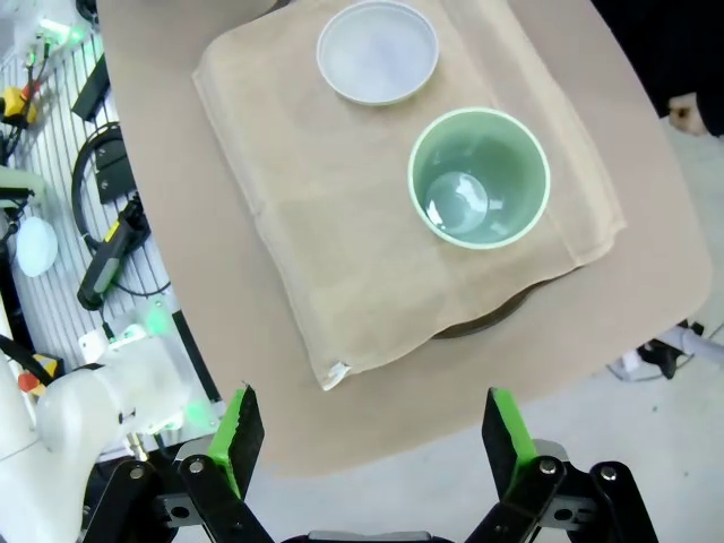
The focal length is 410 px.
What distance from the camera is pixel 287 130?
40.2 cm

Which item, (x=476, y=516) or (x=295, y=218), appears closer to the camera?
(x=295, y=218)

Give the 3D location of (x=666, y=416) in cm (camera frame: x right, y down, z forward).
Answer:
(110.9, 49.9, 117.4)

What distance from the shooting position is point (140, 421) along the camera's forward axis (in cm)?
48.9

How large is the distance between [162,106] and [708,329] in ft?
5.616

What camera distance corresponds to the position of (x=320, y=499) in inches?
51.52

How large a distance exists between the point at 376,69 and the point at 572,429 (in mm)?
1318

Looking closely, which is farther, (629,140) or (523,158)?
(629,140)

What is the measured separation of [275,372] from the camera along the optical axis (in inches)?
17.28

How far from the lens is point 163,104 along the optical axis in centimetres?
43.1

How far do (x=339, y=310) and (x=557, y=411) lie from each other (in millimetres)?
1138

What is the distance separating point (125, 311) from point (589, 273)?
69.3 cm

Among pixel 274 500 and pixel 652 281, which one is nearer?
pixel 652 281

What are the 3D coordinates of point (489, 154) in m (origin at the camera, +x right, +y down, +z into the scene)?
(0.094, -0.098, 0.296)

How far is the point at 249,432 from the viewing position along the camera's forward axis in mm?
122

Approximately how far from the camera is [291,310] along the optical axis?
0.430 m

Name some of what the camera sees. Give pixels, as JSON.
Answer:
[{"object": "pale green cup", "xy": [477, 177]}]

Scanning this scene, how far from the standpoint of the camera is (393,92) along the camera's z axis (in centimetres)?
36.4
